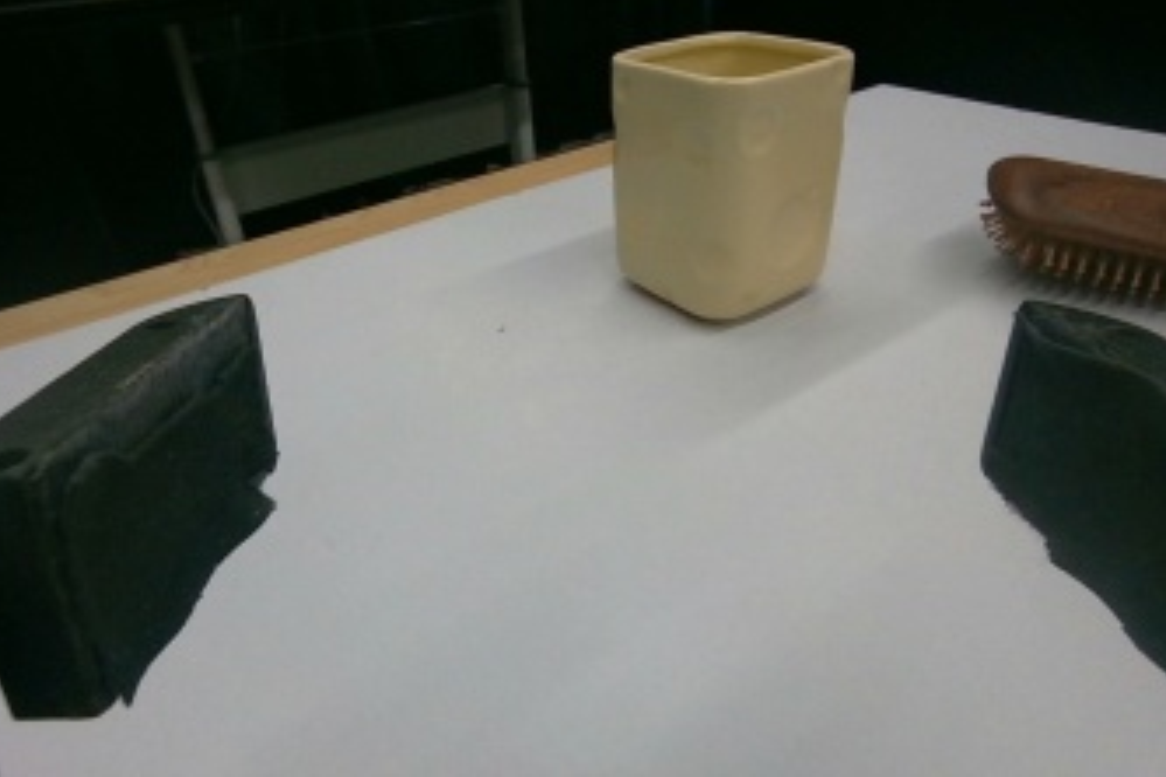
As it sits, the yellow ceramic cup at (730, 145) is 11 centimeters tall.
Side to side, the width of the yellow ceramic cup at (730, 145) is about 10 centimeters.
